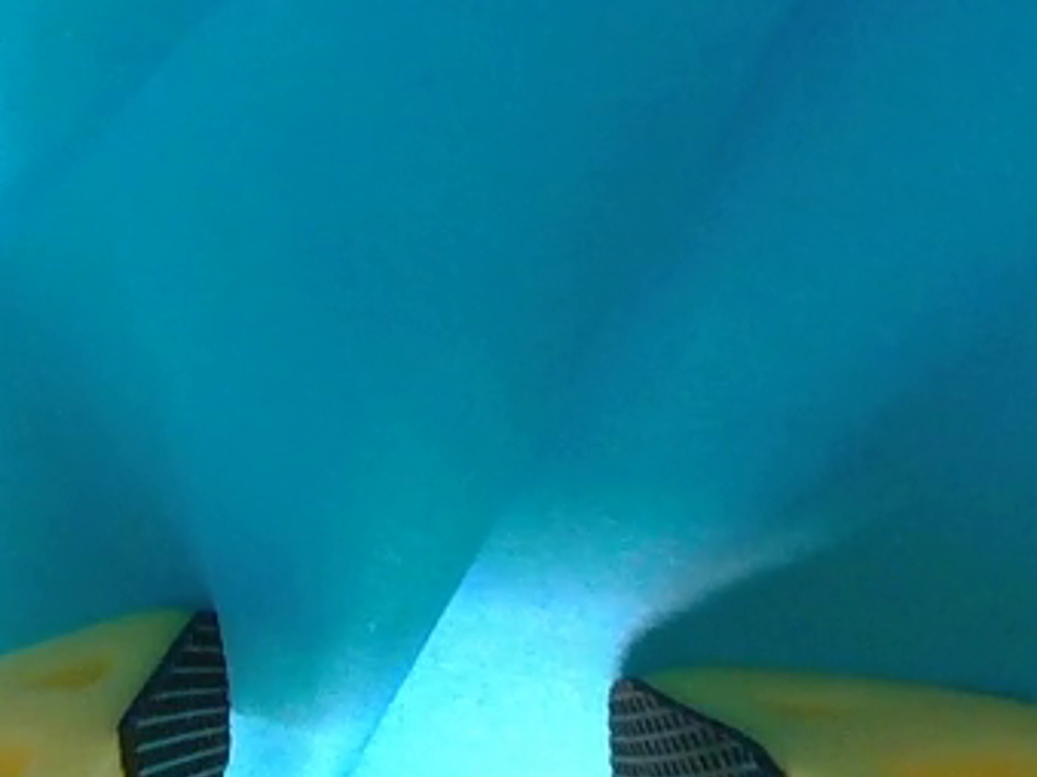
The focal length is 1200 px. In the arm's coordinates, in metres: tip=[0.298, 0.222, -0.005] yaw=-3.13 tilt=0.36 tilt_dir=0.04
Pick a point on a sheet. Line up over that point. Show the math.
Sheet: pixel (530, 32)
Spot straight below the gripper: (459, 671)
Offset right in the picture: about 0.006 m
Offset up in the picture: about 0.053 m
Picture right, in the arm's axes = (cos(yaw), sin(yaw)) = (cos(-3.13), sin(-3.13)) = (-1.000, -0.012)
Picture up, in the arm's axes = (-sin(yaw), cos(yaw)) = (0.012, -1.000)
Move = offset right * picture right + offset up * picture up = 0.006 * (-1.000, -0.012) + 0.053 * (0.012, -1.000) = (-0.005, -0.053) m
Target = tip + move = (0.298, 0.222) + (-0.005, -0.053) = (0.293, 0.169) m
Distance to move = sqrt((-0.005)^2 + (-0.053)^2) = 0.053 m
Lined up already (within 0.02 m)? 0.053 >= 0.02, so no
